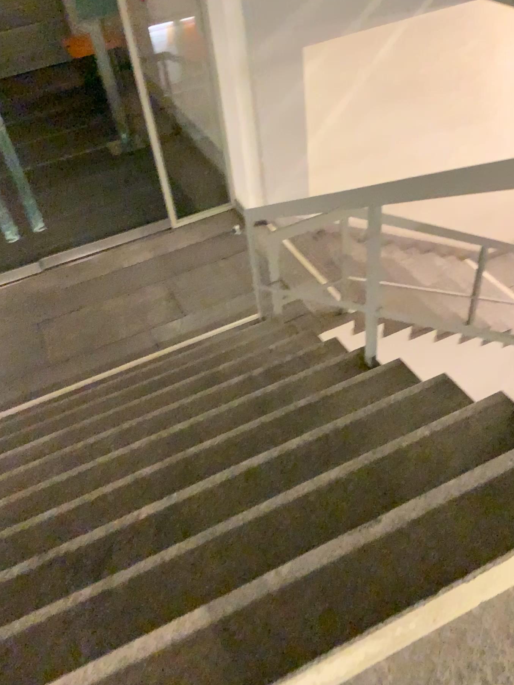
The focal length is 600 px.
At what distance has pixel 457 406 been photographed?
2206mm

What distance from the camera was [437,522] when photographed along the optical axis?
1578 millimetres

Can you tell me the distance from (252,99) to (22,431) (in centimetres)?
315

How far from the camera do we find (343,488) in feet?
6.19

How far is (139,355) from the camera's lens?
4.38 metres

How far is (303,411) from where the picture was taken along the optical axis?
2.54 m

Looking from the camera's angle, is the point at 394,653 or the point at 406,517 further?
the point at 406,517

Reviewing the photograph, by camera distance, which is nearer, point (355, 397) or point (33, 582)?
point (33, 582)

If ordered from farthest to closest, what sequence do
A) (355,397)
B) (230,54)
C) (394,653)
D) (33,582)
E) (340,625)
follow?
1. (230,54)
2. (355,397)
3. (33,582)
4. (340,625)
5. (394,653)

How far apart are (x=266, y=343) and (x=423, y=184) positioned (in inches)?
78.9

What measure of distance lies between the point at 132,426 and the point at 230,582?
1451mm

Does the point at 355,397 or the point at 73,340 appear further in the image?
the point at 73,340

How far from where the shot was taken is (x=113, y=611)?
5.47 feet

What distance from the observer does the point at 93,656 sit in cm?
155

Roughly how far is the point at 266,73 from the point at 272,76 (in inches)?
2.3

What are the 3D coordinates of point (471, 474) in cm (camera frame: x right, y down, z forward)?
(59, 36, 167)

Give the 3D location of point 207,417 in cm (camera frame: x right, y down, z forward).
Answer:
(-23, 35, 282)

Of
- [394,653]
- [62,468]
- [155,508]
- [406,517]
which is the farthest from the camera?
[62,468]

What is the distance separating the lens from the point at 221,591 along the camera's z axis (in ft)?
5.48

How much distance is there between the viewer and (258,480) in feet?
6.90

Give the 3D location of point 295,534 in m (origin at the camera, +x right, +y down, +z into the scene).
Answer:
(0.11, 0.56, 1.77)

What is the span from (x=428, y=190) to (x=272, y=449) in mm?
1085

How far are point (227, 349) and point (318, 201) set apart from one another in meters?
1.61
